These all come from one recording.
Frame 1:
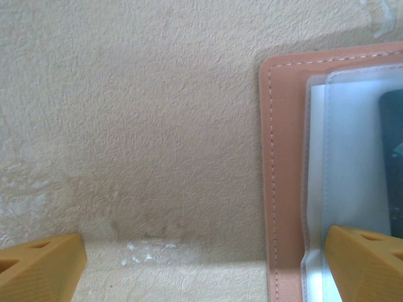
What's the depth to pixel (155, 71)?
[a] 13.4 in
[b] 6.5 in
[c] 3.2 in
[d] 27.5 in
c
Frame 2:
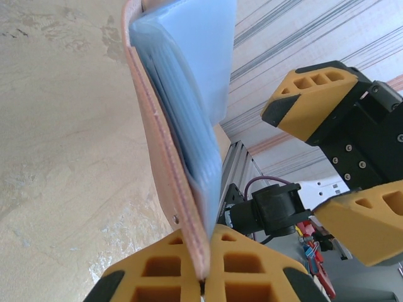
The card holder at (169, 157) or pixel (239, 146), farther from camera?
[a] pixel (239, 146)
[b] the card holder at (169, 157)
a
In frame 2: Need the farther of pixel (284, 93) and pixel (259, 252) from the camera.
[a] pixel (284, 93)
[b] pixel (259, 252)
a
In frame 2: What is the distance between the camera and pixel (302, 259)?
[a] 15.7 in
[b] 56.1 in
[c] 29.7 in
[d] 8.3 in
c
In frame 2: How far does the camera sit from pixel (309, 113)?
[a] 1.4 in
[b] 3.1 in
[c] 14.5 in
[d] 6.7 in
d
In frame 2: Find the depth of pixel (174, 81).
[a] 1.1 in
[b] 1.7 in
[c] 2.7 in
c
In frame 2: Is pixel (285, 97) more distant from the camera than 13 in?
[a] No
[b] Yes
a
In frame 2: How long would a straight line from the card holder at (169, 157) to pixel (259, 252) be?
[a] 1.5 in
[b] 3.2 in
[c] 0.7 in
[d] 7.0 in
a
